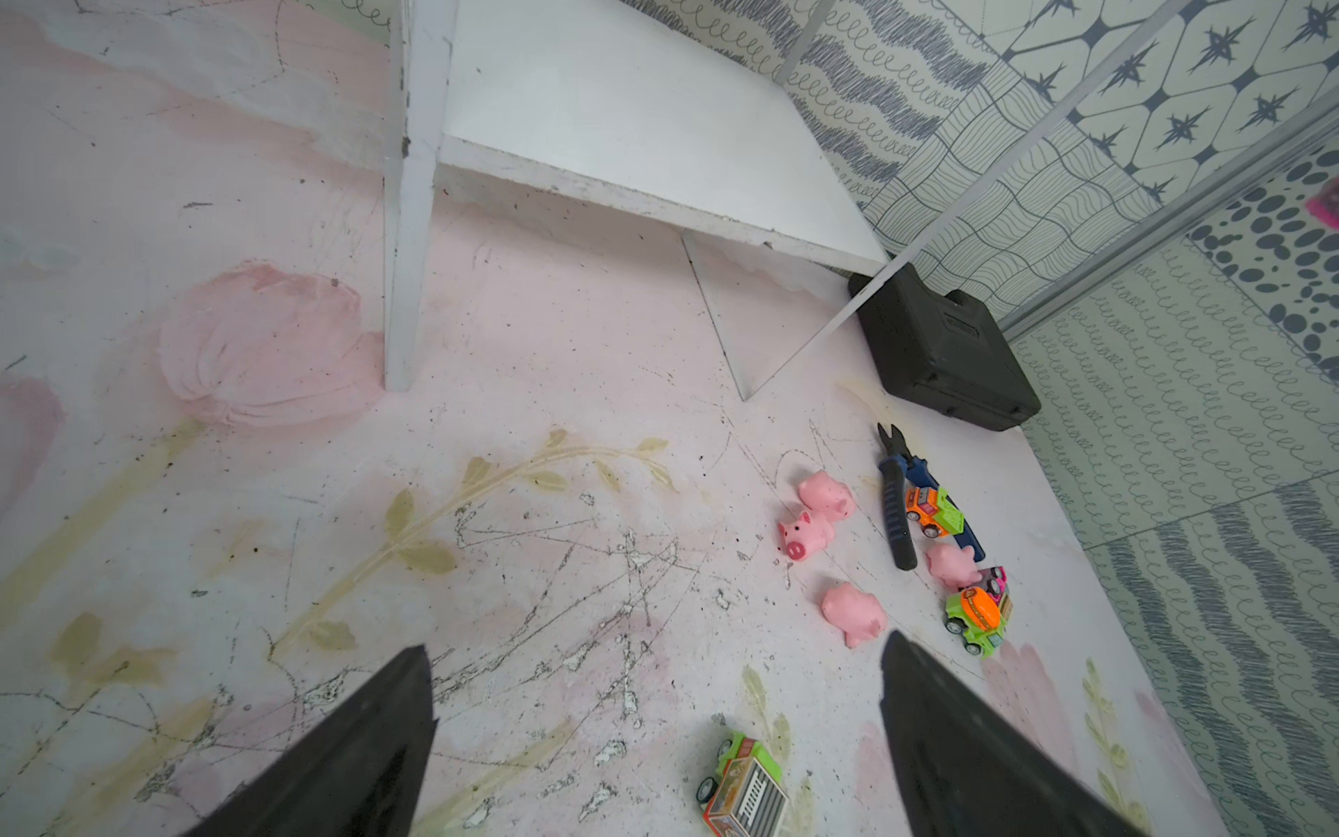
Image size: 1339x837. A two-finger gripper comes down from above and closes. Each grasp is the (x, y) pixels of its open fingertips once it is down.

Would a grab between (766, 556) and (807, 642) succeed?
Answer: No

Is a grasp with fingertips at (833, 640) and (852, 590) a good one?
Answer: Yes

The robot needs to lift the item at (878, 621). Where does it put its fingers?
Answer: [[818, 582], [868, 644]]

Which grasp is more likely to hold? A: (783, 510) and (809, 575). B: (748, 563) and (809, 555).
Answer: A

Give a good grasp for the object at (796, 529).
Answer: [[778, 509], [813, 569]]

